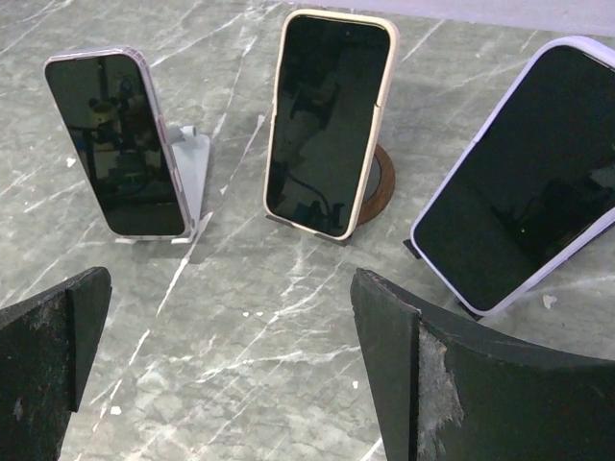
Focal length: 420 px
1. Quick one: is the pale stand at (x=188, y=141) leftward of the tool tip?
Yes
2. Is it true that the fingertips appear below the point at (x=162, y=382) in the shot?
No
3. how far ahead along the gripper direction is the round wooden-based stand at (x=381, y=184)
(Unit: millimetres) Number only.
163
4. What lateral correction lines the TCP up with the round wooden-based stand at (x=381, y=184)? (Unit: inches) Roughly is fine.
right: 4
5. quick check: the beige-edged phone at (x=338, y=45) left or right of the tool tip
right
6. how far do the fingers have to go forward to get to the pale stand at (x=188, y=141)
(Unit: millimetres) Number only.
234
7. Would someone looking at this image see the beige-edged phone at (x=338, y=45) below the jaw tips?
No
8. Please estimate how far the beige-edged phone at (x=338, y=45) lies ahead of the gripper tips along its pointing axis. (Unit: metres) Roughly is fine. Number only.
0.17
